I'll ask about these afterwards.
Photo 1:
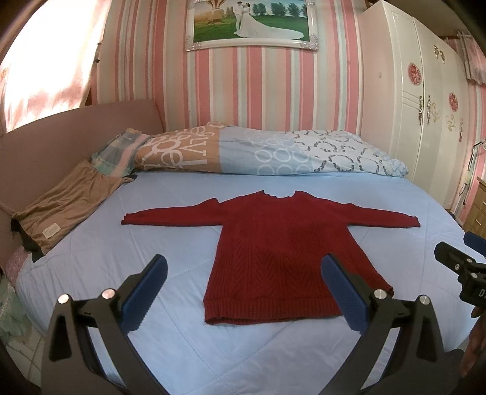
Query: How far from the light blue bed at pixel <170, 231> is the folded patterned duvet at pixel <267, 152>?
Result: roughly 65.1 centimetres
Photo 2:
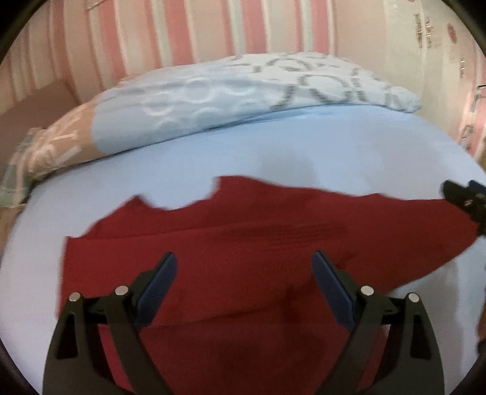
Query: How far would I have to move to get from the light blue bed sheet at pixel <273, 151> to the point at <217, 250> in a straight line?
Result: roughly 22.2 centimetres
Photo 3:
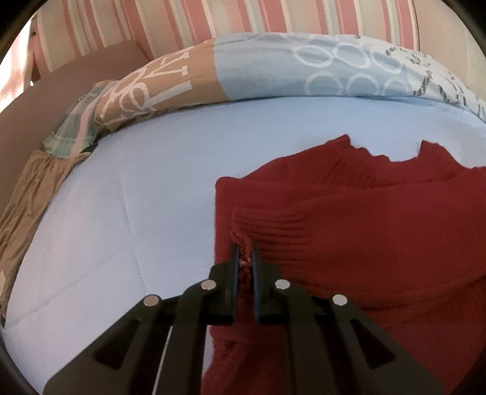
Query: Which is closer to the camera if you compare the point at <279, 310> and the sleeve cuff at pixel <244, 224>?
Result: the point at <279, 310>
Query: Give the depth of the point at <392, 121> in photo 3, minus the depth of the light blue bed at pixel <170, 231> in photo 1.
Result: -31.4 centimetres
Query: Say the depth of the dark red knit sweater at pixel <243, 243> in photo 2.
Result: roughly 20.3 centimetres
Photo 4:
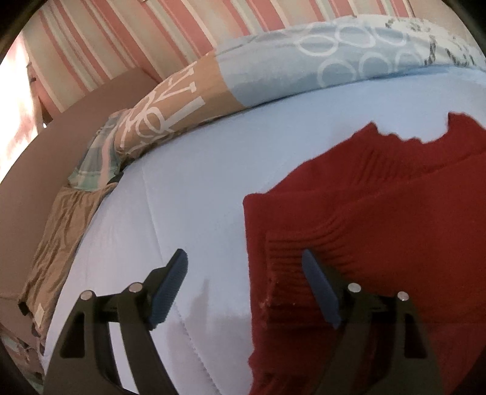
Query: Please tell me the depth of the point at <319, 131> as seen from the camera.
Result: roughly 23.3 centimetres
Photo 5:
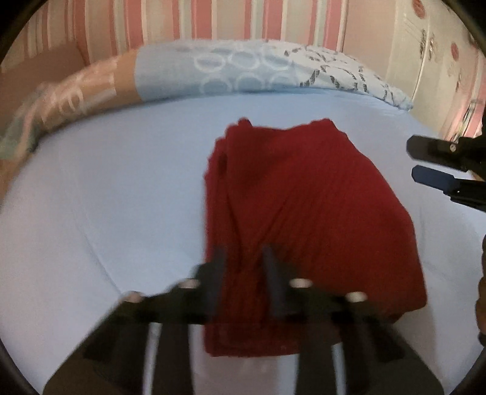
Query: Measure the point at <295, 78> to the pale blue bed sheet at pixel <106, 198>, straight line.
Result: roughly 57.9 centimetres
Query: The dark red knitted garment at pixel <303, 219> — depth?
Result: roughly 13.6 centimetres
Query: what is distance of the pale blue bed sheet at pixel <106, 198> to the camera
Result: roughly 23.0 centimetres
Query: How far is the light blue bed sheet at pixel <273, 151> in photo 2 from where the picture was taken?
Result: roughly 34.3 centimetres
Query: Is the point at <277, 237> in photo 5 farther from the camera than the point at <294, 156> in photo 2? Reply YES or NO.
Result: NO
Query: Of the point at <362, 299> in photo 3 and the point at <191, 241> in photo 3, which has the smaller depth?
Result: the point at <362, 299> in photo 3
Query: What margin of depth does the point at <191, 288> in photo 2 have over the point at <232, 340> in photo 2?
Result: roughly 4.1 centimetres
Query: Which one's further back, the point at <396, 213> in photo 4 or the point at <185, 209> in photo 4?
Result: the point at <185, 209> in photo 4
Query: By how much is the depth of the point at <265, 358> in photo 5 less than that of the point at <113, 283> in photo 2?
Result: 5.6 centimetres
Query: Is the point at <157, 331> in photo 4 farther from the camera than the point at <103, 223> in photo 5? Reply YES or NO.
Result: NO
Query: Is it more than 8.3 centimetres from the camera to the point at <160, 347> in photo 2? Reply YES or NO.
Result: YES
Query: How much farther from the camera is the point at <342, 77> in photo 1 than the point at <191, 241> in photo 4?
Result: 123.1 centimetres
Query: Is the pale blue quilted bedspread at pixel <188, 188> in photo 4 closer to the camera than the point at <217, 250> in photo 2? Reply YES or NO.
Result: NO
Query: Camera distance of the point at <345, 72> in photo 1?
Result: roughly 139.7 centimetres
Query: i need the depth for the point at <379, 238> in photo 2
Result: roughly 18.4 centimetres
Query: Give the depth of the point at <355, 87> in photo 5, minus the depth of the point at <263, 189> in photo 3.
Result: 33.5 centimetres
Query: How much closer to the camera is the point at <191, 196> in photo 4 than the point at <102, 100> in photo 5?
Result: 14.0 centimetres
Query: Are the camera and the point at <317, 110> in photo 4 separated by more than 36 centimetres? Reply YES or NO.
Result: NO
